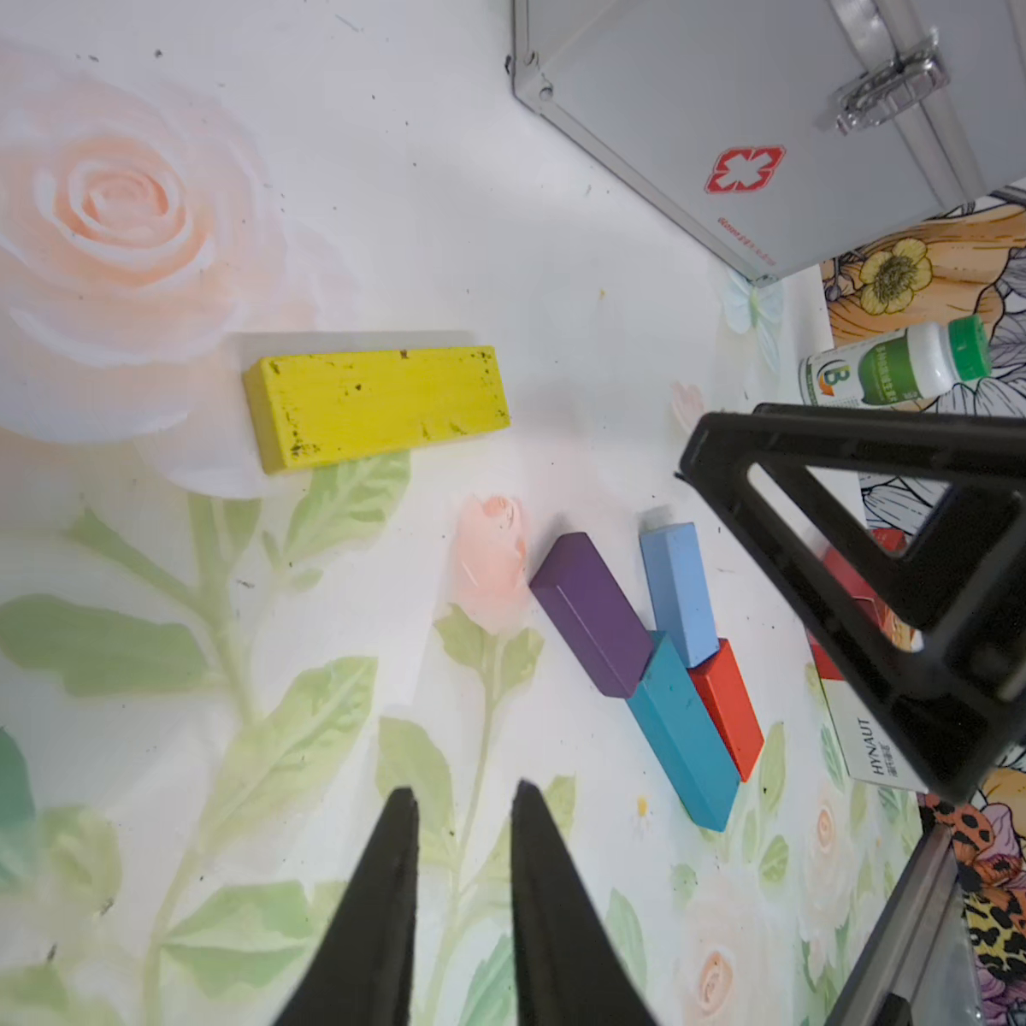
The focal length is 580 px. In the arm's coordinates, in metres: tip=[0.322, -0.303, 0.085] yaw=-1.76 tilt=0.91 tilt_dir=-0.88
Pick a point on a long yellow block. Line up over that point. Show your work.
Long yellow block: at (337, 408)
Spot straight below the gripper: (281, 740)
Error right in the picture ≈ 0.006 m
Error up in the picture ≈ 0.087 m
Picture right, in the arm's axes = (cos(yaw), sin(yaw)) = (cos(-1.76), sin(-1.76)) = (-0.188, -0.982)
Picture up, in the arm's axes = (-sin(yaw), cos(yaw)) = (0.982, -0.188)
Move = error right · picture right + error up · picture up = 0.006 · (-0.188, -0.982) + 0.087 · (0.982, -0.188) = (0.084, -0.022) m
Target = tip + move = (0.322, -0.303) + (0.084, -0.022) = (0.406, -0.325) m
Distance to move = √(0.084² + (-0.022)²) = 0.087 m
Lined up already (within 0.02 m)? 0.087 ≥ 0.02, so no
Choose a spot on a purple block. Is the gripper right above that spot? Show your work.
Purple block: at (576, 589)
Spot straight below the gripper: (281, 740)
Error right in the picture ≈ 0.111 m
Error up in the picture ≈ 0.041 m
Picture right, in the arm's axes = (cos(yaw), sin(yaw)) = (cos(-1.76), sin(-1.76)) = (-0.188, -0.982)
Picture up, in the arm's axes = (-sin(yaw), cos(yaw)) = (0.982, -0.188)
Move = error right · picture right + error up · picture up = 0.111 · (-0.188, -0.982) + 0.041 · (0.982, -0.188) = (0.019, -0.117) m
Target = tip + move = (0.322, -0.303) + (0.019, -0.117) = (0.341, -0.420) m
Distance to move = √(0.019² + (-0.117)²) = 0.119 m
Lined up (within 0.02 m)? 0.119 ≥ 0.02, so no
